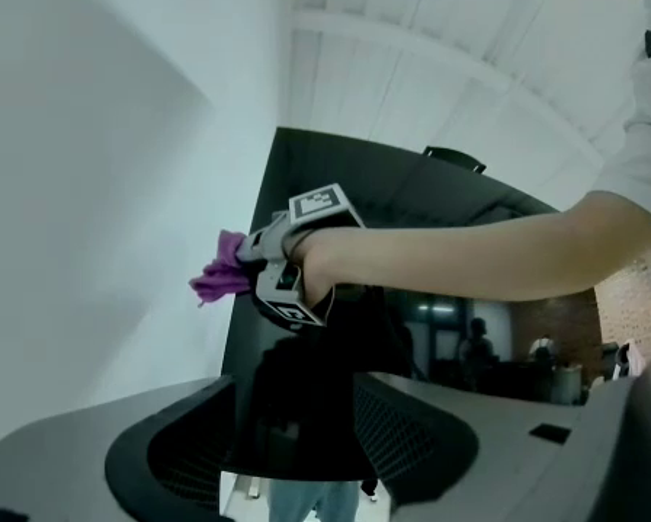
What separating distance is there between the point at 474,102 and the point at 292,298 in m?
2.050

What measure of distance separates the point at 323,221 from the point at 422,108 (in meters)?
1.848

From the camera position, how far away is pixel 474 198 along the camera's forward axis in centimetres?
50.6

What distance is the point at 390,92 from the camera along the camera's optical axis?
4.508 ft

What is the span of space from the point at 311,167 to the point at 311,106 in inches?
57.40

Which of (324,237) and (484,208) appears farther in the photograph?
(484,208)

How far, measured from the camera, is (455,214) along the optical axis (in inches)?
18.38

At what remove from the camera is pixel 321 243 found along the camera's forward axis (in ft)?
0.651

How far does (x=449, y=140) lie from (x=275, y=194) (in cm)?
196.6

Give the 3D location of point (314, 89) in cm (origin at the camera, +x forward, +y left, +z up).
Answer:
(137.8, 5.2, 125.7)

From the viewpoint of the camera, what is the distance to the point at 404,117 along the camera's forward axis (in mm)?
1547

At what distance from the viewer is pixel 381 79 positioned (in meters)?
1.288

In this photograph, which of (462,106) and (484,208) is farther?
(462,106)

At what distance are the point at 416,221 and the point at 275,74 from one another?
3.107 ft

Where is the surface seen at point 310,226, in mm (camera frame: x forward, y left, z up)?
(217, 15, 35)

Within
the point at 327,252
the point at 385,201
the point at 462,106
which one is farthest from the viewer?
the point at 462,106

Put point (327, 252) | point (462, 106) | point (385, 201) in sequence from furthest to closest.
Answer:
point (462, 106) → point (385, 201) → point (327, 252)

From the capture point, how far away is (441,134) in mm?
1647

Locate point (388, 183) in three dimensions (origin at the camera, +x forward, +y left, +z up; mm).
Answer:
(465, -140, 168)

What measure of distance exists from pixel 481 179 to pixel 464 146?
1.626m

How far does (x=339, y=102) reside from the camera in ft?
4.851

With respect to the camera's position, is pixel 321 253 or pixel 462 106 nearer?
pixel 321 253

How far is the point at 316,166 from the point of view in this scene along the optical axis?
460mm
